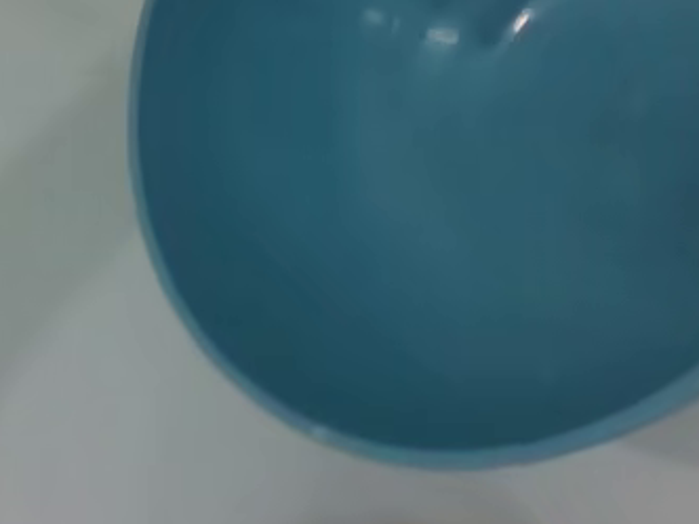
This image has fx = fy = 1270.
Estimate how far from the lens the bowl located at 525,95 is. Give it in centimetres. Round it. About 32 cm.
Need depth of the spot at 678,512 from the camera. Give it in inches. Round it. Around 11 in.
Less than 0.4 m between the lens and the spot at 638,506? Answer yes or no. Yes.
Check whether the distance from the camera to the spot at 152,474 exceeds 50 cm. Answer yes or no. No.
